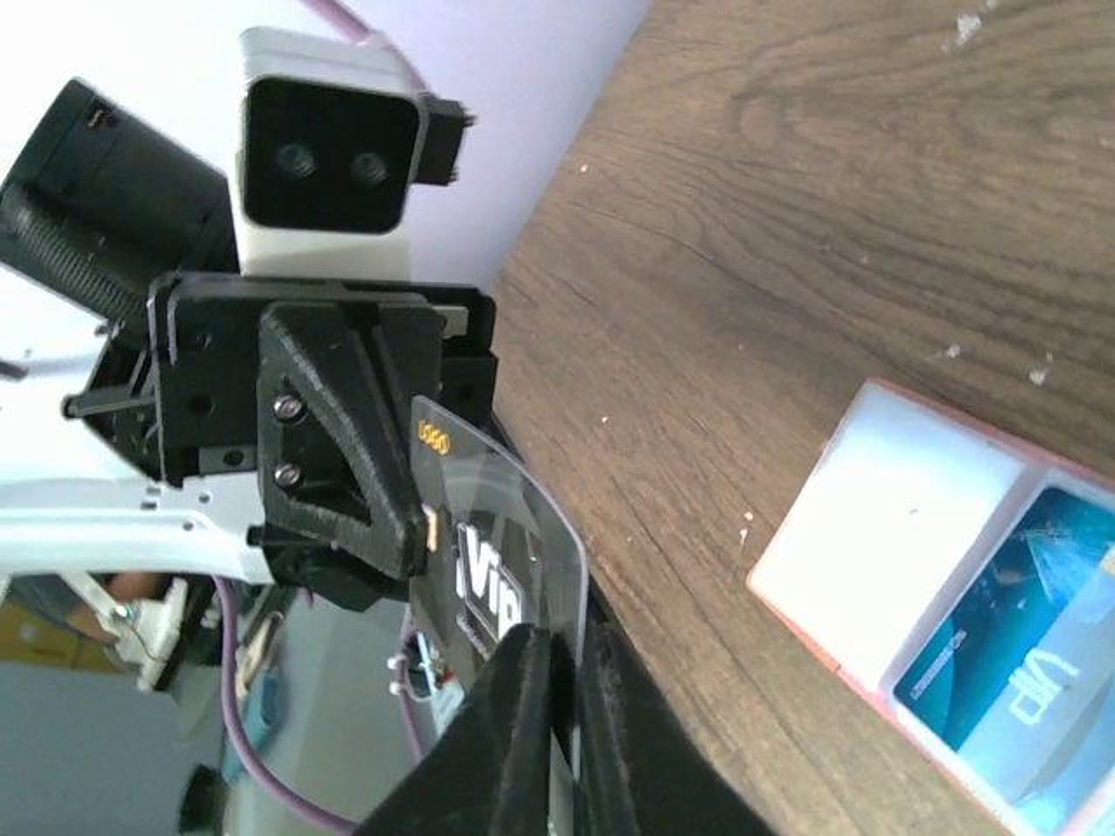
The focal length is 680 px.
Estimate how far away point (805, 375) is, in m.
0.316
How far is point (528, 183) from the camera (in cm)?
68.7
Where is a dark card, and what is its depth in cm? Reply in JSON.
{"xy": [492, 554], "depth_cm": 11.6}
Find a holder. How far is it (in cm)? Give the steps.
Position in the image: (906, 525)
Edge pixels: (911, 739), (1074, 463)
Size in pixels = √((1074 − 911)² + (739 − 463)²) = 321 px
True size ≈ 10.2 cm
Depth = focal length × true size / size in pixels = 680 × 10.2 / 321 = 21.6 cm
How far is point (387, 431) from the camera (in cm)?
15.8
